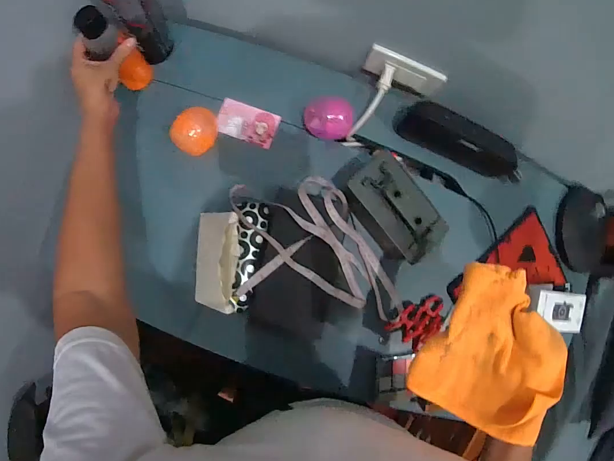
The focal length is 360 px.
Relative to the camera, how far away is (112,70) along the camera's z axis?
357 mm

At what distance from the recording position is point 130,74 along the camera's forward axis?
1.481ft

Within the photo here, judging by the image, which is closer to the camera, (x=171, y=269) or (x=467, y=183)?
(x=171, y=269)

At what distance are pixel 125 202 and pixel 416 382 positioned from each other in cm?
46.3

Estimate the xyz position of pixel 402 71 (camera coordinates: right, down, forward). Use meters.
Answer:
(0.152, -0.240, 0.491)

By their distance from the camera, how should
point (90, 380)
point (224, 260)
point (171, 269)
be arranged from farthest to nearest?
point (171, 269), point (224, 260), point (90, 380)

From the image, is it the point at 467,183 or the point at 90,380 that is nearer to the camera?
the point at 90,380

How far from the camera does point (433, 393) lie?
0.32 m

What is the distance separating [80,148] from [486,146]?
0.56 meters

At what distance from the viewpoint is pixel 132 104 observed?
0.49m

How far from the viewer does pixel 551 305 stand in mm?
450

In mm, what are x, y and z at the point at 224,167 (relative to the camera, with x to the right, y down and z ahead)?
(-120, -92, 507)

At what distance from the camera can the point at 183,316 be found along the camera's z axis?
0.49 metres

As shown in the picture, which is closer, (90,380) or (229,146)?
(90,380)

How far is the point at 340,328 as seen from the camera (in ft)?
1.67

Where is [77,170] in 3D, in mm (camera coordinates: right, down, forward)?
(-248, -62, 322)

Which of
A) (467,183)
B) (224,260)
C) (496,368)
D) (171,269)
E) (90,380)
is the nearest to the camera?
(90,380)

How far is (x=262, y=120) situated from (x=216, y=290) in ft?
0.85

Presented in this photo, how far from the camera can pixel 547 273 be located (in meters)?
0.56

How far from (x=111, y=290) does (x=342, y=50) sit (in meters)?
0.47

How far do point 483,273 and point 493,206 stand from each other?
34.1 centimetres

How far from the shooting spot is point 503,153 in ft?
1.62

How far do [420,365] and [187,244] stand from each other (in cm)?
35.5
